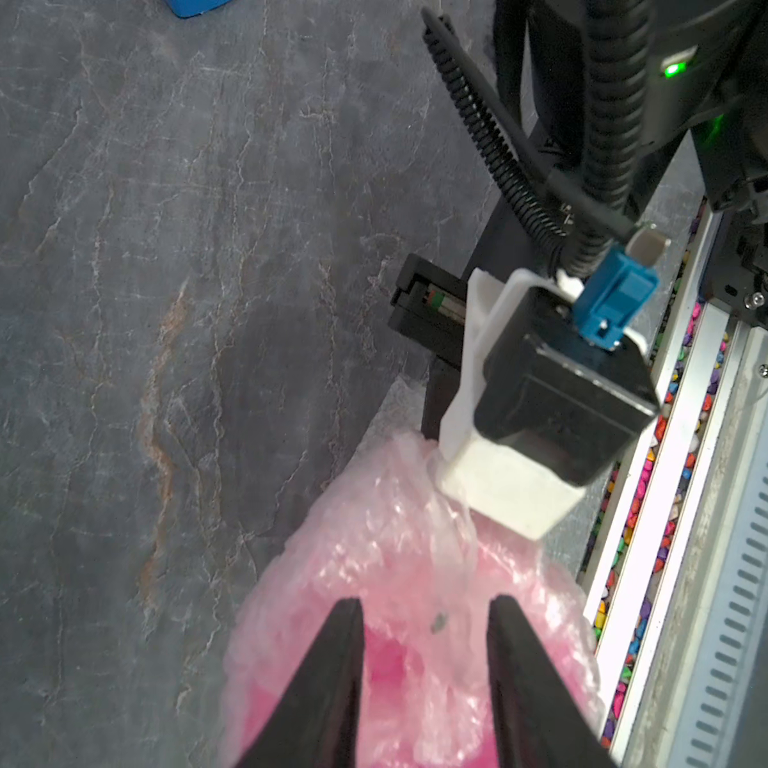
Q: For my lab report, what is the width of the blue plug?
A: 1.2 centimetres
